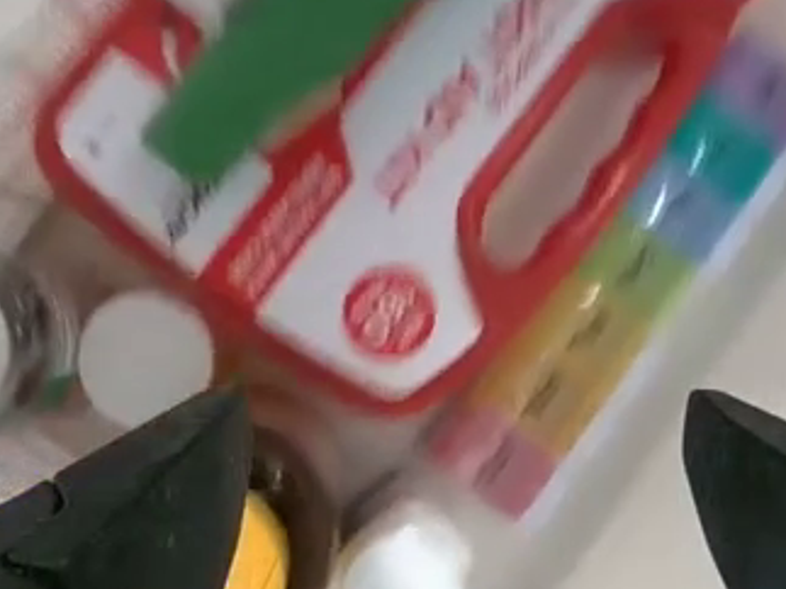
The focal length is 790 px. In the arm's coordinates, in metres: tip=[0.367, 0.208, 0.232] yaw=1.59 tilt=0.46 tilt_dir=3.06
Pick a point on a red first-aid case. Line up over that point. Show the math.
Red first-aid case: at (429, 115)
Spot straight below the gripper: (420, 401)
Error right in the picture ≈ 0.003 m
Error up in the picture ≈ 0.093 m
Picture right, in the arm's axes = (cos(yaw), sin(yaw)) = (cos(1.59), sin(1.59)) = (-0.019, 1.000)
Picture up, in the arm's axes = (-sin(yaw), cos(yaw)) = (-1.000, -0.019)
Move = error right × picture right + error up × picture up = 0.003 × (-0.019, 1.000) + 0.093 × (-1.000, -0.019) = (-0.093, 0.001) m
Goal = tip + move = (0.367, 0.208) + (-0.093, 0.001) = (0.274, 0.209) m
Distance to move = √((-0.093)² + 0.001²) = 0.093 m
Lined up already (within 0.02 m)? 0.093 ≥ 0.02, so no
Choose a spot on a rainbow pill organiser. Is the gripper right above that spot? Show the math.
Rainbow pill organiser: at (648, 285)
Spot straight below the gripper: (420, 401)
Error right in the picture ≈ 0.098 m
Error up in the picture ≈ 0.045 m
Picture right, in the arm's axes = (cos(yaw), sin(yaw)) = (cos(1.59), sin(1.59)) = (-0.019, 1.000)
Picture up, in the arm's axes = (-sin(yaw), cos(yaw)) = (-1.000, -0.019)
Move = error right × picture right + error up × picture up = 0.098 × (-0.019, 1.000) + 0.045 × (-1.000, -0.019) = (-0.047, 0.097) m
Goal = tip + move = (0.367, 0.208) + (-0.047, 0.097) = (0.320, 0.305) m
Distance to move = √((-0.047)² + 0.097²) = 0.108 m
Lined up (within 0.02 m)? 0.108 ≥ 0.02, so no
